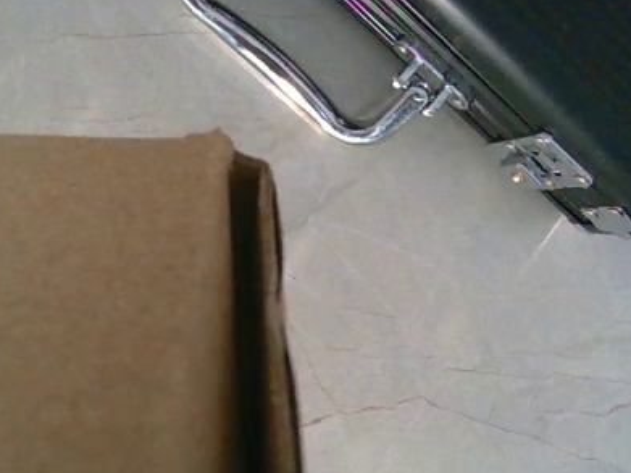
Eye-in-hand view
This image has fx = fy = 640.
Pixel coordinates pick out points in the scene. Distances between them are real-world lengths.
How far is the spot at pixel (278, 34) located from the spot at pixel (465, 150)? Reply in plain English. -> The estimated distance from the spot at pixel (465, 150) to the spot at pixel (278, 34) is 9.1 cm.
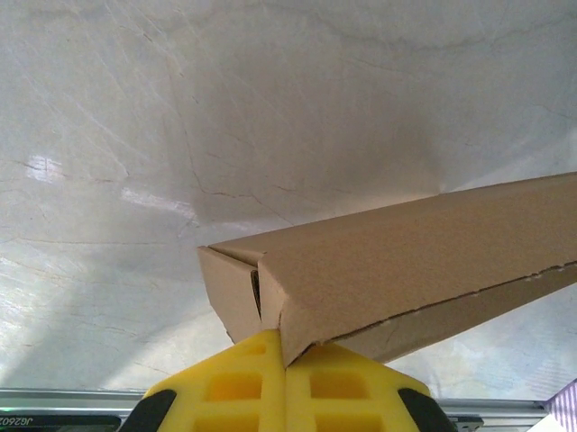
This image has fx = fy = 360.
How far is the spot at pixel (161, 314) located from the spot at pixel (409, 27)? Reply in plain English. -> The estimated distance from the spot at pixel (409, 27) to the spot at pixel (161, 314) is 27.5 cm.
